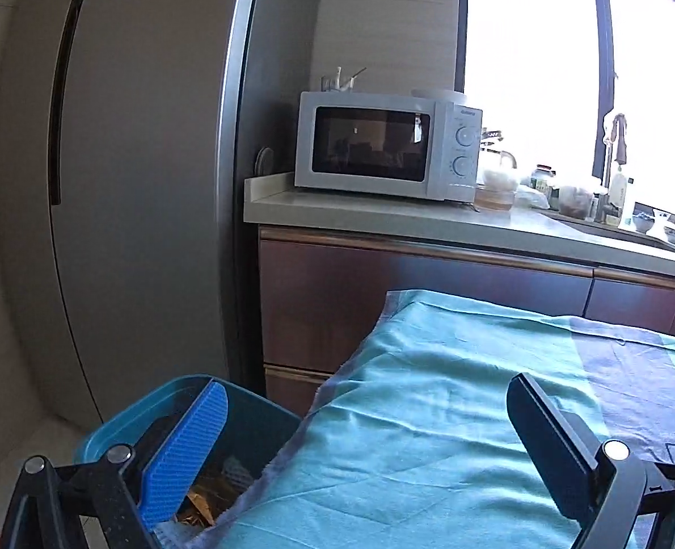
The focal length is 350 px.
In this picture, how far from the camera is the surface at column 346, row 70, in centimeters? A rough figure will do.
93cm.

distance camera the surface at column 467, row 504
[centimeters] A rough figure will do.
17cm.

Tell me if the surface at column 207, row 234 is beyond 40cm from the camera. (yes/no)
Yes.

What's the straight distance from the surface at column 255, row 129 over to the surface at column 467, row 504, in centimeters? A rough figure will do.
74cm.

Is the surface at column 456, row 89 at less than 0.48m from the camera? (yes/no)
No.

